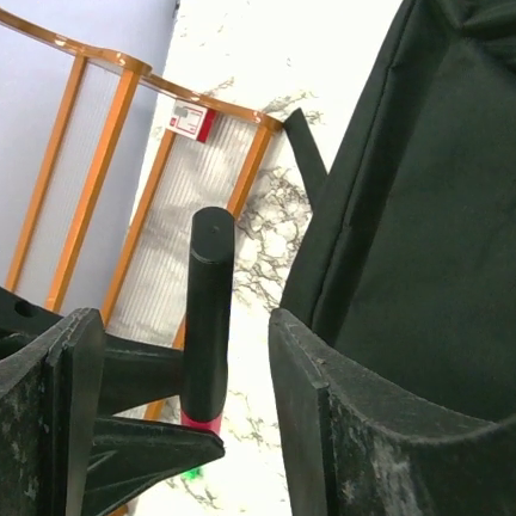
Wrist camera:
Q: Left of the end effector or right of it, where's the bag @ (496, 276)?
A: right
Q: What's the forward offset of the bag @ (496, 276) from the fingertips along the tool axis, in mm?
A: 86
